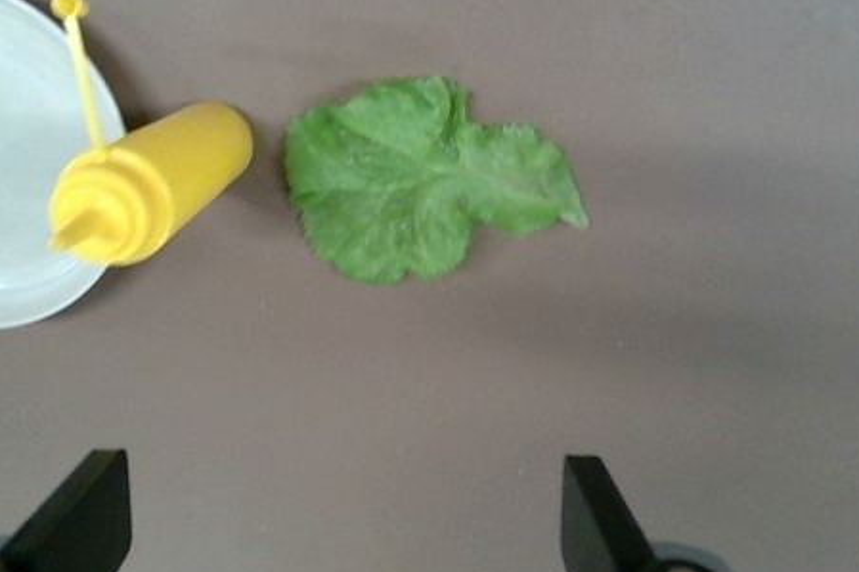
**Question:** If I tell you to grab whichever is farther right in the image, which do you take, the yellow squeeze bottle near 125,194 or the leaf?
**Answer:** the leaf

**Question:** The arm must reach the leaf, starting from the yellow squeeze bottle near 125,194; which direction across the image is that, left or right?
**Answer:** right

